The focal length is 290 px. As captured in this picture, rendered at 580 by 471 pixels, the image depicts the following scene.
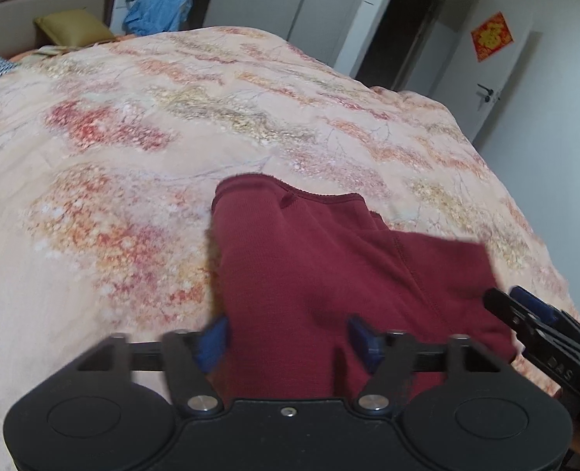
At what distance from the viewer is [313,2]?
197.6 cm

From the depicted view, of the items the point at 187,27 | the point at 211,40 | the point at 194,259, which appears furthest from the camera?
the point at 187,27

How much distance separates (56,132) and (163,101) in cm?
20.4

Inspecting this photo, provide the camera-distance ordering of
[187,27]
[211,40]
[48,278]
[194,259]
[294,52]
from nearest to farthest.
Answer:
[48,278], [194,259], [211,40], [294,52], [187,27]

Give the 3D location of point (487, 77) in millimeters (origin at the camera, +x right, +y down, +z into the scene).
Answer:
(1545, -1268, 1647)

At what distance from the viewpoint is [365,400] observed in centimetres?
6.0

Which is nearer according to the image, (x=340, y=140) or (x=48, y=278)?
(x=48, y=278)

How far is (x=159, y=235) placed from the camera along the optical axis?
23.9 centimetres

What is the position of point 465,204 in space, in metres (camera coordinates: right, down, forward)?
(0.382, -0.071, 0.552)

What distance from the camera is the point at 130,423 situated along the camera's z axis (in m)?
0.05

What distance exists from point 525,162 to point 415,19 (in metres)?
2.90

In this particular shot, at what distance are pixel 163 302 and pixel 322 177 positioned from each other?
0.29 m

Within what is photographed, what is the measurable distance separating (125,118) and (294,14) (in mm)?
2492

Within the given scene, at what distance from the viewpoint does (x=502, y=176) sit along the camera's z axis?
6.061 ft

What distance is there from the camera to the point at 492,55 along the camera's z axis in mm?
1571

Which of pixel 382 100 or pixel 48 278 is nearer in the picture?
pixel 48 278

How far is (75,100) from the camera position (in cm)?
37.0

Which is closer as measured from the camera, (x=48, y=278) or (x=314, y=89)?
(x=48, y=278)

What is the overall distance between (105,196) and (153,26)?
239.5 cm

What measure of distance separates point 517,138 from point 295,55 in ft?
5.98

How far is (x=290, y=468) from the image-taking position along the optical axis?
0.04 m

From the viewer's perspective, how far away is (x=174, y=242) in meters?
0.24

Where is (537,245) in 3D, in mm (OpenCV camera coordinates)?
(646, 16, 557)
